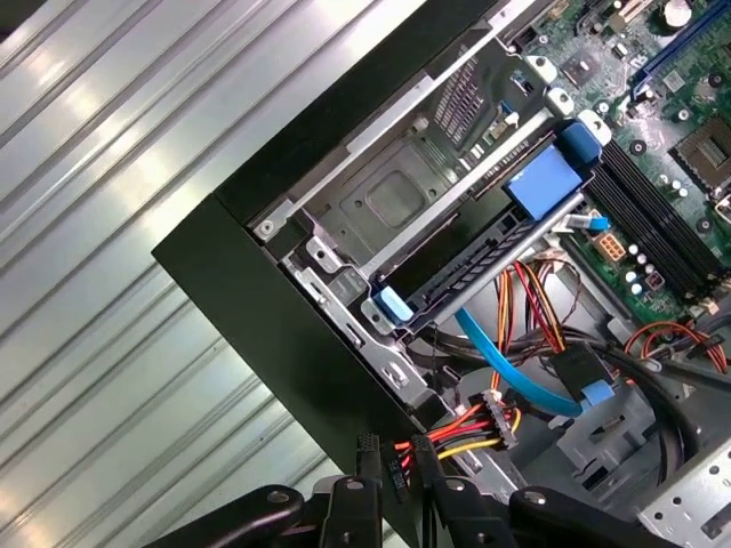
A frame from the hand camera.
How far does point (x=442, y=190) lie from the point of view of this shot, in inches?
Looks like 13.6 inches.

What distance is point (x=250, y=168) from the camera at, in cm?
17.8 centimeters or so.

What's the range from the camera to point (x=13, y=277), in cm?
Around 36.0 centimeters.

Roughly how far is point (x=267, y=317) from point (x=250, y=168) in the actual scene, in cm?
Best guess: 6.0 centimeters.

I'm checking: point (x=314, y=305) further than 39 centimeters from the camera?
Nope.

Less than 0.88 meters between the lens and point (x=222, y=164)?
Yep.

